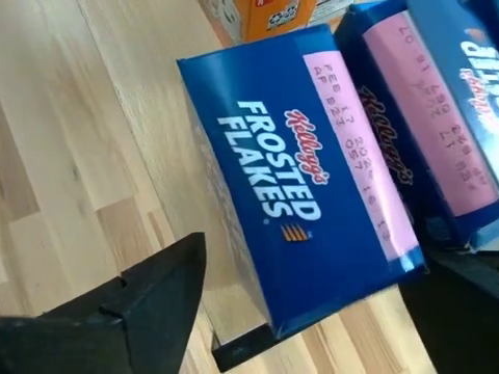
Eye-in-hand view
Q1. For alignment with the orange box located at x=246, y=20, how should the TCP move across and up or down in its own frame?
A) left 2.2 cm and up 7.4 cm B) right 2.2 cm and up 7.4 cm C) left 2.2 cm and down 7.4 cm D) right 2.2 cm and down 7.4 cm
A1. A) left 2.2 cm and up 7.4 cm

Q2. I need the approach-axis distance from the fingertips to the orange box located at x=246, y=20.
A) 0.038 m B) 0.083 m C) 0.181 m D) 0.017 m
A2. B) 0.083 m

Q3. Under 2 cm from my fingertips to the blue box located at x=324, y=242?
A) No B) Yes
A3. A) No

